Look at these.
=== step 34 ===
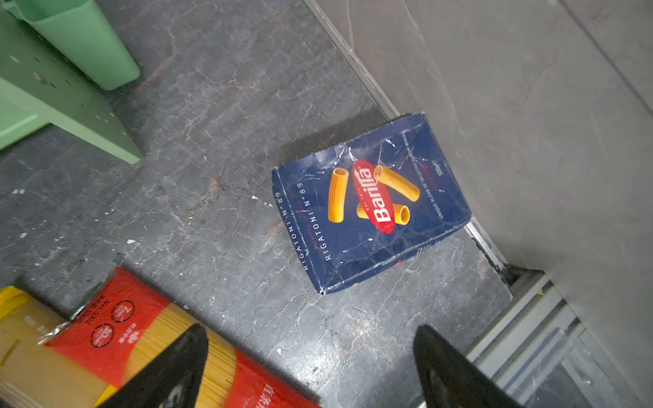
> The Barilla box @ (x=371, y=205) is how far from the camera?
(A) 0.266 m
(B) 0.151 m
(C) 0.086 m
(A)
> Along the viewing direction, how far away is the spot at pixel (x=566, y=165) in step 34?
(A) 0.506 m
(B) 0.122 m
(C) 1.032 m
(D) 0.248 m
(D)
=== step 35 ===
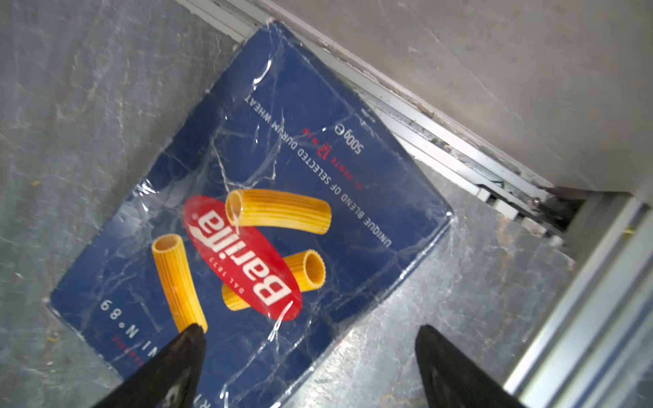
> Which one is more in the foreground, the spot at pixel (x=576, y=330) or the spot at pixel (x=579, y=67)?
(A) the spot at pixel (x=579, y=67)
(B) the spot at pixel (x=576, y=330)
(A)
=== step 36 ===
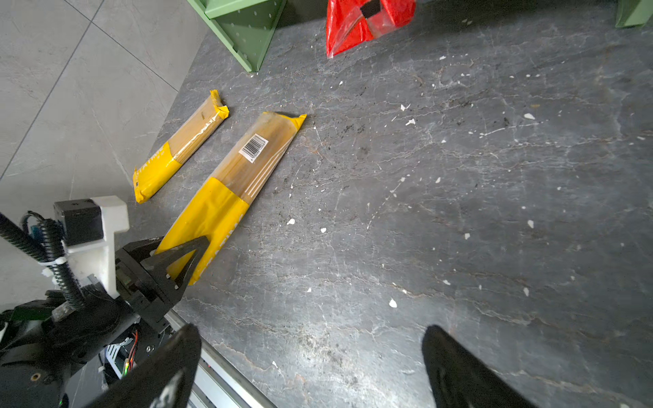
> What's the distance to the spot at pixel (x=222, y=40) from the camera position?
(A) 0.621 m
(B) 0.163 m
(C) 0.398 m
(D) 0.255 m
(C)
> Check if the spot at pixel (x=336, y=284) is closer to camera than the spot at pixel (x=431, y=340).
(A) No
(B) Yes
(A)
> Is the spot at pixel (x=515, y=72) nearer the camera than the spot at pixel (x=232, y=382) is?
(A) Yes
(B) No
(A)
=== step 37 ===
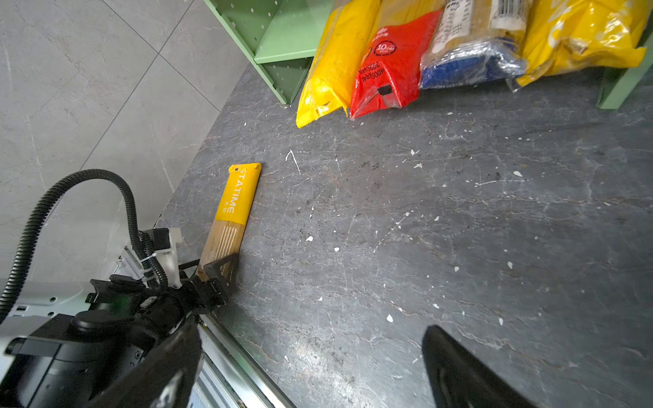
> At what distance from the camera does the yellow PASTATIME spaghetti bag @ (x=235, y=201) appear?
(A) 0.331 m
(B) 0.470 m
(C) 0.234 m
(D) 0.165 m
(B)
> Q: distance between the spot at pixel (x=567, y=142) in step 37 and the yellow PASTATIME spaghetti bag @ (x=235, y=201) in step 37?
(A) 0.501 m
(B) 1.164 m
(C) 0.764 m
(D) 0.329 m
(A)
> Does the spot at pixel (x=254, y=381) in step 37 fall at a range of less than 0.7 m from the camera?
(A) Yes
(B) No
(A)
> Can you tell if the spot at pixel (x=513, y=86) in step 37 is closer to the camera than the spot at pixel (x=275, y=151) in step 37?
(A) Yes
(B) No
(A)
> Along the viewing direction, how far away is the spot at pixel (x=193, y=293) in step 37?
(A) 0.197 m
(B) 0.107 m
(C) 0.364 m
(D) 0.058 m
(C)
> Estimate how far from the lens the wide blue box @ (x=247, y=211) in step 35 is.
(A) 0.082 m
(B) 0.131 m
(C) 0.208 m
(B)
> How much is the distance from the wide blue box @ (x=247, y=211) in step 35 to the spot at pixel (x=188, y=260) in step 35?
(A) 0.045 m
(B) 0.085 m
(A)
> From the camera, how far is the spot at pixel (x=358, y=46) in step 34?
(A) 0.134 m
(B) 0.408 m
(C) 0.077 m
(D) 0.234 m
(B)
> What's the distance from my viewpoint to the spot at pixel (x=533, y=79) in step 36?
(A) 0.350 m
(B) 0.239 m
(B)
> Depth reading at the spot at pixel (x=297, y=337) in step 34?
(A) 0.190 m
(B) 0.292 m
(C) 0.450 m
(B)
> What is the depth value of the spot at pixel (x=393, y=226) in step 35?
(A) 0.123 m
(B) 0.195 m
(A)
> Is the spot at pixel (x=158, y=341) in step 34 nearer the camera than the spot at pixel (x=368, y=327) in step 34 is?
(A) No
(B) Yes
(B)
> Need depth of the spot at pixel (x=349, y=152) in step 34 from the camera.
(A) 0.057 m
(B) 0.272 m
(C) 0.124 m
(B)
